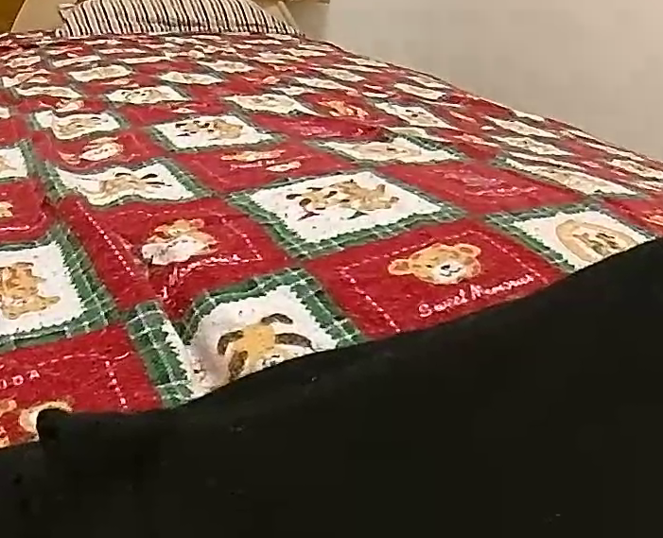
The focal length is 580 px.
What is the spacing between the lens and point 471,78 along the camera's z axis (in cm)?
192.7

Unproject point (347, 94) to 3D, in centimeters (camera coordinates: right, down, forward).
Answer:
(2.8, -21.7, 69.9)

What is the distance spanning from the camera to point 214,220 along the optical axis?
26.6cm

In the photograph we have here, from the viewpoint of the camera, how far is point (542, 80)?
65.53 inches

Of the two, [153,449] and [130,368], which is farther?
[130,368]

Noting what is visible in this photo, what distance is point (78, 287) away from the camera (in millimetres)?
215

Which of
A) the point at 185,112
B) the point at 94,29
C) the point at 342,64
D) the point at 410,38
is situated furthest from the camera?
the point at 410,38

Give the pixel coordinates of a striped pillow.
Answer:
(177, 10)

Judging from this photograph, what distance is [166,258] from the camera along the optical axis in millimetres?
230

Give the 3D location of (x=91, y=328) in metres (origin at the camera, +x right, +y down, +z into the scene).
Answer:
(-0.084, 0.019, 0.192)

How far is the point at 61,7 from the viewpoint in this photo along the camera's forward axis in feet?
4.914

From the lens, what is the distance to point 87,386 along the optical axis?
6.46 inches

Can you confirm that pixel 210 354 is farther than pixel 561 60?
No

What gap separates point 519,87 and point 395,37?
58.3cm

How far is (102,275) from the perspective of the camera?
0.707 ft

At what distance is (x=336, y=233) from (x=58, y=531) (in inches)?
6.74

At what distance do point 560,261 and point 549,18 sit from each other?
168.8 cm

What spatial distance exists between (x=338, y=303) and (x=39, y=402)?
10.4cm
